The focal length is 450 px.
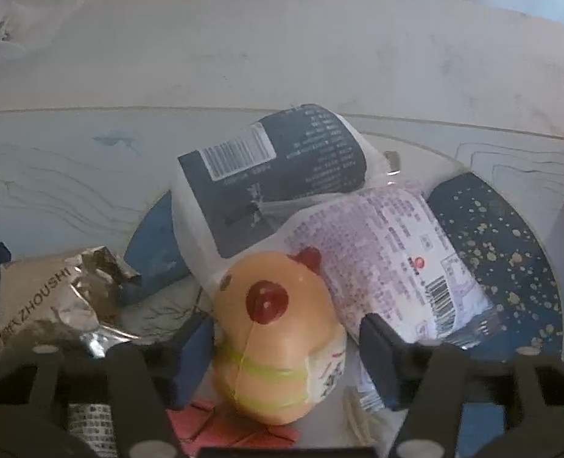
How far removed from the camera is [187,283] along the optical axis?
0.234m

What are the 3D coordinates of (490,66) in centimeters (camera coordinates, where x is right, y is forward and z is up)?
(20.2, 38.7, 15.7)

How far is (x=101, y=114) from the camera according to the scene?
341mm

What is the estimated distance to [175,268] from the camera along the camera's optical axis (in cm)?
24.1

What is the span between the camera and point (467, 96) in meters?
0.349

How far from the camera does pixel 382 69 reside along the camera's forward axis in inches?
14.80

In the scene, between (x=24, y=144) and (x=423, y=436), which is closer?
(x=423, y=436)

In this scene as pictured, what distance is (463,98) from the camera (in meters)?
0.346

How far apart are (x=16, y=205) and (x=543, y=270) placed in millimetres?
341

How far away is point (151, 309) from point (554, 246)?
9.33 inches

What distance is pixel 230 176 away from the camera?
0.647 ft

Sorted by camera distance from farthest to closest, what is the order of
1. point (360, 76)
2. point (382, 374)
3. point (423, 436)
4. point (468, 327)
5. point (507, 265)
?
point (360, 76) → point (507, 265) → point (468, 327) → point (382, 374) → point (423, 436)

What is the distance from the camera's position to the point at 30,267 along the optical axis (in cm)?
18.5

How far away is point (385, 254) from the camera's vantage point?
180mm

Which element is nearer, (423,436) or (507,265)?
(423,436)

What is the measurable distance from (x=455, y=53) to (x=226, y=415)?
1.272 feet

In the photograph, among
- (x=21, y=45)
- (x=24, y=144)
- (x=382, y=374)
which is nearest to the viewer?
(x=382, y=374)

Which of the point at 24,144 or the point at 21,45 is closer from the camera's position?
the point at 24,144

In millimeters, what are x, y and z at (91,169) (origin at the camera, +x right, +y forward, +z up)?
(-134, 296, 41)

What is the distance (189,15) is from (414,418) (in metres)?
0.493

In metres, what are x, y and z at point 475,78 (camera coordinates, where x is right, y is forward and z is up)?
(0.175, 0.369, 0.135)

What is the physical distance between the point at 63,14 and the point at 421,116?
46.6 cm

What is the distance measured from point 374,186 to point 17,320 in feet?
0.605
